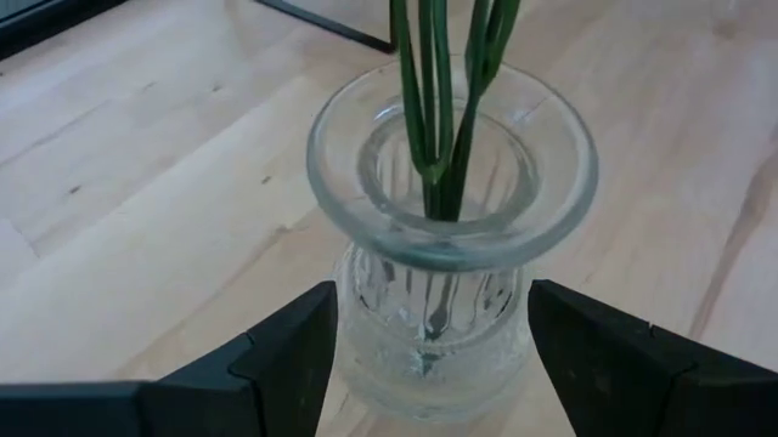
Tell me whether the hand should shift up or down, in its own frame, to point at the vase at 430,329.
You'd move down.
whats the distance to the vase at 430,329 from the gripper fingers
Estimated at 7.7 cm.
